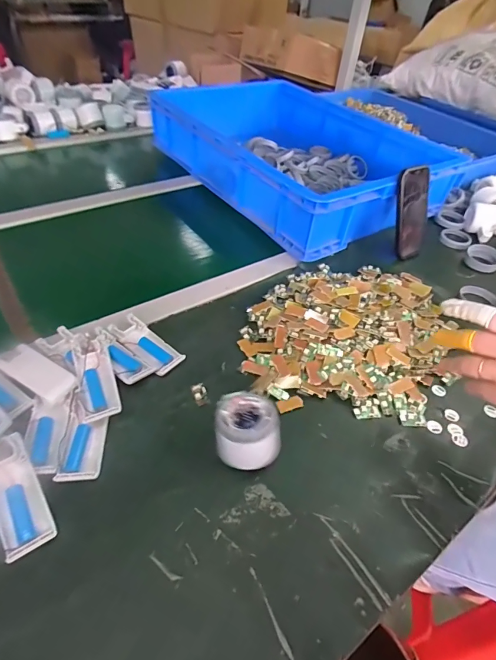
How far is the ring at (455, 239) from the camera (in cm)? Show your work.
Edge pixels: (439, 235), (471, 243)
Physical size ≈ 6.5 cm
Size in the image = √((471 − 439)² + (243 − 235)²) = 33 px
Focal length ≈ 380 px
Depth = focal length × physical size ÷ size in the image = 380 × 6.5 ÷ 33 = 74.8 cm
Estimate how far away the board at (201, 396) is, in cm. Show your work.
Edge pixels: (196, 384), (203, 405)
Physical size ≈ 2.7 cm
Size in the image = √((203 − 196)² + (405 − 384)²) = 22 px
Depth = focal length × physical size ÷ size in the image = 380 × 2.7 ÷ 22 = 46.6 cm
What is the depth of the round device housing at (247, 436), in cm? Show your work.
Edge pixels: (247, 391), (247, 471)
Physical size ≈ 8.1 cm
Size in the image = 471 − 391 = 80 px
Depth = focal length × physical size ÷ size in the image = 380 × 8.1 ÷ 80 = 38.5 cm
